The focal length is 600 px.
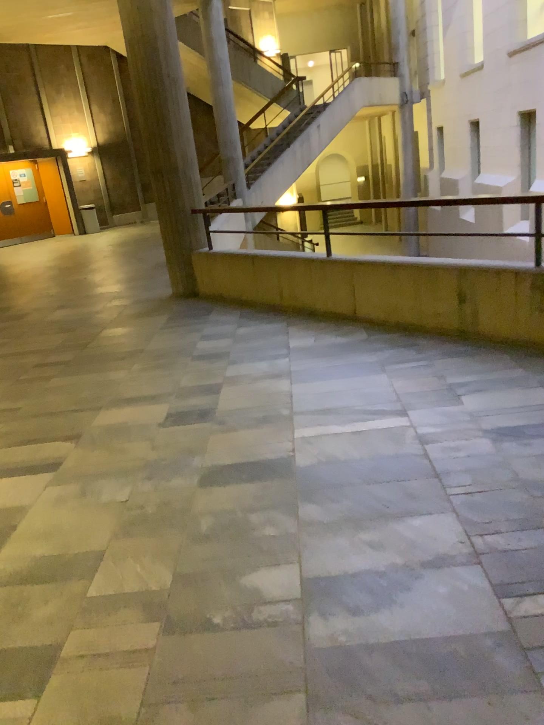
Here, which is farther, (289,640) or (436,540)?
(436,540)

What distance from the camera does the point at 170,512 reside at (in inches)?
100

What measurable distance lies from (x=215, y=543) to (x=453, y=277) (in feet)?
8.81

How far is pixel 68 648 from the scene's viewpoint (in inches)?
73.5

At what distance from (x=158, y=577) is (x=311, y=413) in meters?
1.39

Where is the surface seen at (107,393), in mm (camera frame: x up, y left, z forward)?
(-262, 1092, 4023)

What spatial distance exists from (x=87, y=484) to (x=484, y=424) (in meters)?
1.93

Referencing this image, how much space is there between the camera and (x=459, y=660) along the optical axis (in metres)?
1.64

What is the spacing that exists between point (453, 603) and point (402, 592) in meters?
0.16

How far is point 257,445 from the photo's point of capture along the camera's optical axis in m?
3.03

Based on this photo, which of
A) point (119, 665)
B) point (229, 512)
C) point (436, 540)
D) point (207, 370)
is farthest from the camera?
point (207, 370)

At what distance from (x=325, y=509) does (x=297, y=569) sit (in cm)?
37

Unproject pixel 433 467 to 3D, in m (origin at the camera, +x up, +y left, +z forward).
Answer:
(-0.49, -0.70, 2.60)

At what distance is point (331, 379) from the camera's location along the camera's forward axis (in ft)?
12.2

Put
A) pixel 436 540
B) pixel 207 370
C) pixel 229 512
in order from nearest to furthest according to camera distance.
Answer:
pixel 436 540 → pixel 229 512 → pixel 207 370

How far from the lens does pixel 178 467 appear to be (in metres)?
2.91

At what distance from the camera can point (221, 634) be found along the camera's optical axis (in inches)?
72.3

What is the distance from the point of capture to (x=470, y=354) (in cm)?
388

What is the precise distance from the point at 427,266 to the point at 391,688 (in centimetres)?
325

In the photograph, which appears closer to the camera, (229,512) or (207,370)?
(229,512)

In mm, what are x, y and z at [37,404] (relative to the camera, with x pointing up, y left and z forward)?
(-336, 1558, 4000)

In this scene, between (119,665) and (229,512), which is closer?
(119,665)

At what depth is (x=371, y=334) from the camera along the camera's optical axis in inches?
182
